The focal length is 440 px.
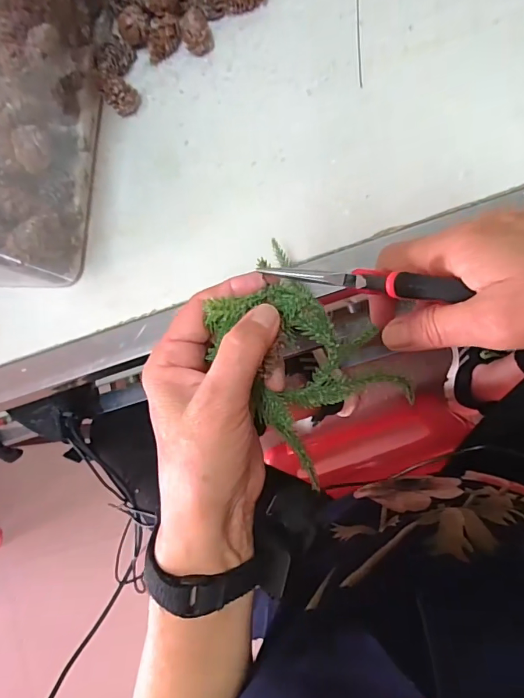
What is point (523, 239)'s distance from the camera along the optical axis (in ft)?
0.555

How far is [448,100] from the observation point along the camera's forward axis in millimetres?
320

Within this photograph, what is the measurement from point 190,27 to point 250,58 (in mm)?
50

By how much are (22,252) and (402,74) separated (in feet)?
0.984

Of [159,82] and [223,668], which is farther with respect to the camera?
[159,82]

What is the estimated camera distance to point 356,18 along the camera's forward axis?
340mm

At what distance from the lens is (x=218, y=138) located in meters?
0.346

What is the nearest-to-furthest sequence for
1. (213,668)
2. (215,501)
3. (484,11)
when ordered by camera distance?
(215,501) < (213,668) < (484,11)

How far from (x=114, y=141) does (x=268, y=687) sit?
1.298ft

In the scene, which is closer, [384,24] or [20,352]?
[384,24]

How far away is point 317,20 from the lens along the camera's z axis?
0.345m

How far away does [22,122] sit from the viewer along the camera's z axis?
28.6cm

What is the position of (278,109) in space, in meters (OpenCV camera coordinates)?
(0.013, -0.187, 0.342)

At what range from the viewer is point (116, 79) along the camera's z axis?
34.0 cm

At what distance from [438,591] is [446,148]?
293 mm

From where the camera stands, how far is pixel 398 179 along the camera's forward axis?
32.0 centimetres

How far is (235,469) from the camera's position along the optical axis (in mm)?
206

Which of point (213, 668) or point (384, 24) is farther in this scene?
point (384, 24)

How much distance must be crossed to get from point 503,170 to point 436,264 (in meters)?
0.166

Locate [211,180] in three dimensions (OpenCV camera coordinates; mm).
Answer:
(-40, -132, 343)

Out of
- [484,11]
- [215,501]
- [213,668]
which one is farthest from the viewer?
[484,11]

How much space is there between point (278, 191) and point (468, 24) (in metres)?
0.186

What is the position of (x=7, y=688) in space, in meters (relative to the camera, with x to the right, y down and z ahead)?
(-0.756, 1.010, 1.298)
